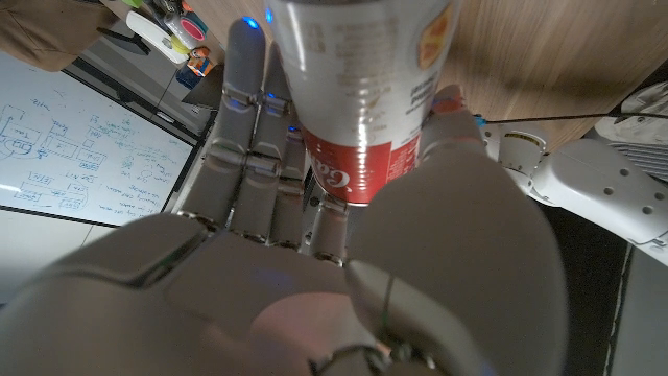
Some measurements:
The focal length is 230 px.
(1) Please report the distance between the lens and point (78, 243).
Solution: approx. 1734 millimeters
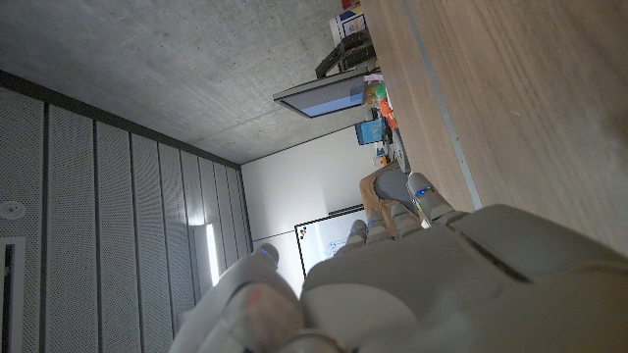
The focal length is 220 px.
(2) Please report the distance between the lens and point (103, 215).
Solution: approx. 1244 millimeters
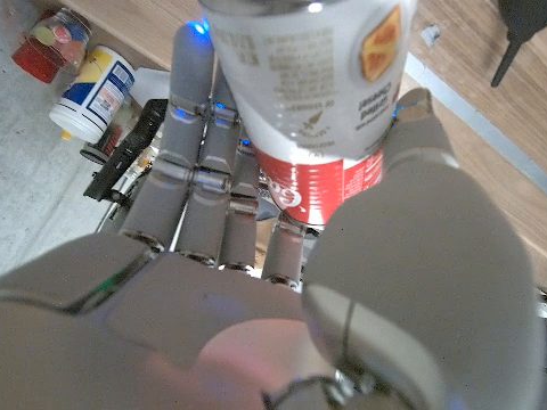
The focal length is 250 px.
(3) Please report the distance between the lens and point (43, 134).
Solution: approx. 887 millimeters
